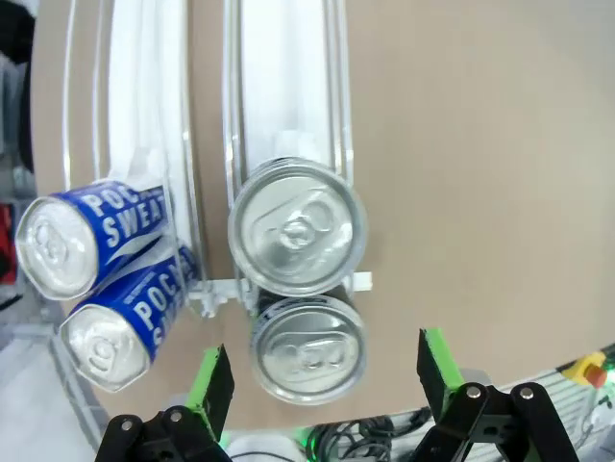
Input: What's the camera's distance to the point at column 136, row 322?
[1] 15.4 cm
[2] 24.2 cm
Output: [1] 15.4 cm
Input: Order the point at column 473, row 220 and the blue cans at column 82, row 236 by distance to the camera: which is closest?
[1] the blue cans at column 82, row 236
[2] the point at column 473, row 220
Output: [1] the blue cans at column 82, row 236
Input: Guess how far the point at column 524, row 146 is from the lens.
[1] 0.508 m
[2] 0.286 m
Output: [2] 0.286 m
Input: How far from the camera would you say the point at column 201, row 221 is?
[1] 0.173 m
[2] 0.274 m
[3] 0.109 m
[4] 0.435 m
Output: [2] 0.274 m
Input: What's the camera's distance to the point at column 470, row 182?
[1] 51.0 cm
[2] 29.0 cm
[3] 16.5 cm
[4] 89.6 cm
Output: [2] 29.0 cm
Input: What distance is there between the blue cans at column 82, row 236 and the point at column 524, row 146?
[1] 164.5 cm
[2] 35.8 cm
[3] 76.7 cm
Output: [2] 35.8 cm
